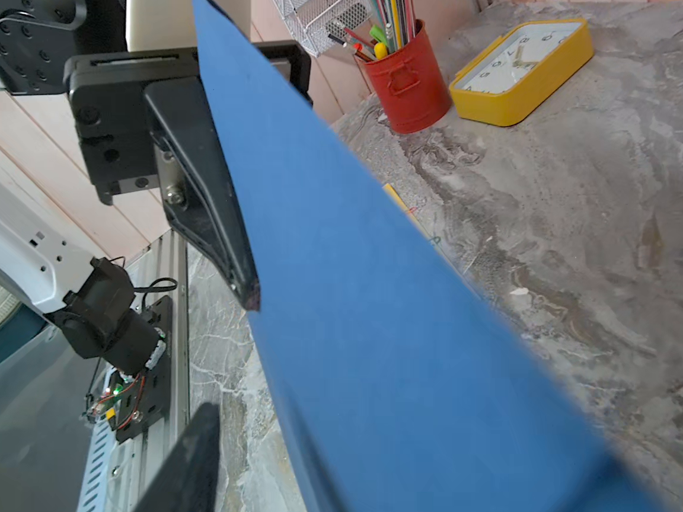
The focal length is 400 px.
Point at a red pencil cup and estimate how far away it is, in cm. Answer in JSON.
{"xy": [408, 85], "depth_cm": 54.0}
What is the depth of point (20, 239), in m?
0.398
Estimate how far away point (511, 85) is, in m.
0.458
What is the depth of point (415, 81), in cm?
53.6
